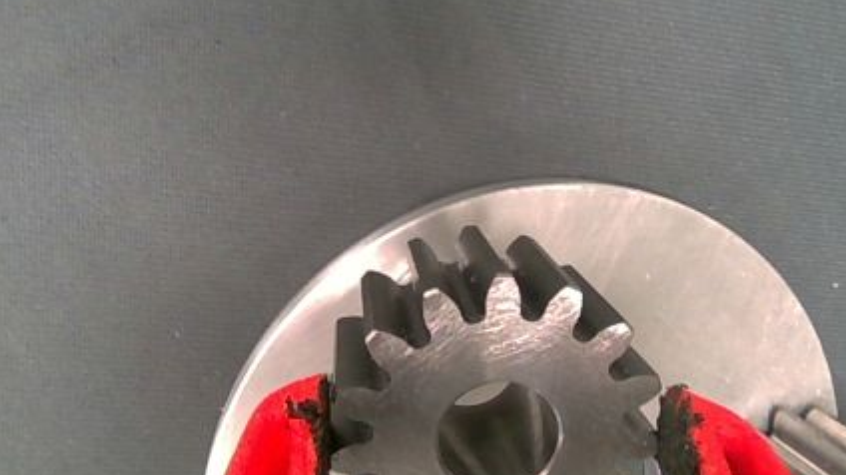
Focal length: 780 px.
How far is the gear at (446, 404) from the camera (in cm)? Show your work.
Physical span ≈ 3.9 cm
Edges: (336, 400), (641, 413)
Span in the image = sqrt((641 - 336)^2 + (413 - 400)^2) = 305 px
Depth = focal length * physical span / span in the image = 780 * 3.9 / 305 = 10.0 cm
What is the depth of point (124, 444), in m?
0.150
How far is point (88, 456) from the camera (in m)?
0.149
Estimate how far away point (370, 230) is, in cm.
15.1
